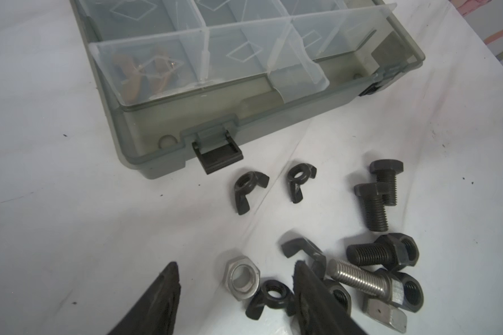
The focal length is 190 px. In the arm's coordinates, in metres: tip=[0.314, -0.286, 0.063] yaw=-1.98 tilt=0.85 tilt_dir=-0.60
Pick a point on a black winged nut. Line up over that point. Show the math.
Black winged nut: pixel (271, 297)
Where the gripper would land: (220, 263)
Offset right in the picture ~ 0.034 m
Offset up in the picture ~ -0.020 m
Picture right, in the arm's axes = (cos(yaw), sin(yaw)) = (cos(-1.98), sin(-1.98)) = (-0.398, -0.917)
Picture up, in the arm's axes = (-sin(yaw), cos(yaw)) = (0.917, -0.398)
Move = offset right * picture right + offset up * picture up = 0.034 * (-0.398, -0.917) + (-0.020) * (0.917, -0.398) = (-0.032, -0.023) m
Target = tip + move = (0.314, -0.286) + (-0.032, -0.023) = (0.282, -0.309) m
Length of the move = sqrt((-0.032)**2 + (-0.023)**2) = 0.039 m
Lined up to begin with (within 0.02 m)? 0.039 >= 0.02, so no
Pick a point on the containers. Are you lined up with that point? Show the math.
Containers: pixel (232, 53)
Where the gripper would land: (220, 263)
Offset right in the picture ~ 0.001 m
Offset up in the picture ~ 0.151 m
Picture right, in the arm's axes = (cos(yaw), sin(yaw)) = (cos(-1.98), sin(-1.98)) = (-0.398, -0.917)
Picture up, in the arm's axes = (-sin(yaw), cos(yaw)) = (0.917, -0.398)
Move = offset right * picture right + offset up * picture up = 0.001 * (-0.398, -0.917) + 0.151 * (0.917, -0.398) = (0.138, -0.061) m
Target = tip + move = (0.314, -0.286) + (0.138, -0.061) = (0.452, -0.347) m
Length of the move = sqrt(0.138**2 + (-0.061)**2) = 0.151 m
Lined up (within 0.02 m)? 0.151 >= 0.02, so no
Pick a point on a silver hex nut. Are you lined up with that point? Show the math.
Silver hex nut: pixel (243, 281)
Where the gripper would land: (220, 263)
Offset right in the picture ~ 0.016 m
Offset up in the picture ~ -0.011 m
Picture right, in the arm's axes = (cos(yaw), sin(yaw)) = (cos(-1.98), sin(-1.98)) = (-0.398, -0.917)
Picture up, in the arm's axes = (-sin(yaw), cos(yaw)) = (0.917, -0.398)
Move = offset right * picture right + offset up * picture up = 0.016 * (-0.398, -0.917) + (-0.011) * (0.917, -0.398) = (-0.016, -0.010) m
Target = tip + move = (0.314, -0.286) + (-0.016, -0.010) = (0.298, -0.296) m
Length of the move = sqrt((-0.016)**2 + (-0.010)**2) = 0.019 m
Lined up (within 0.02 m)? 0.019 < 0.02, so yes
